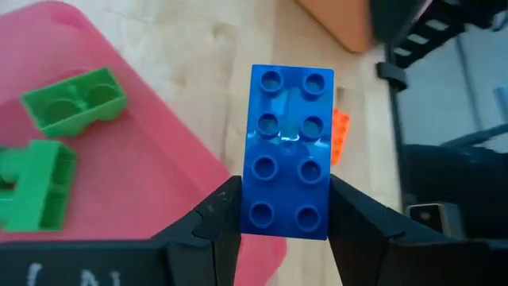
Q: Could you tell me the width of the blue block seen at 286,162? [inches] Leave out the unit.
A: 1.2
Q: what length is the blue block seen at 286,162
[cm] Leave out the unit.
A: 6.1
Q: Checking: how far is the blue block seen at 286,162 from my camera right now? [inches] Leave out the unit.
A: 3.5
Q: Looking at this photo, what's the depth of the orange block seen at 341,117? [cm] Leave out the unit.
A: 29.8
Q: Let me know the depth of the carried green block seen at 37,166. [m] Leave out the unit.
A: 0.177
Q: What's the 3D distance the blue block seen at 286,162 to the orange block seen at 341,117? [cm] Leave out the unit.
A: 22.9
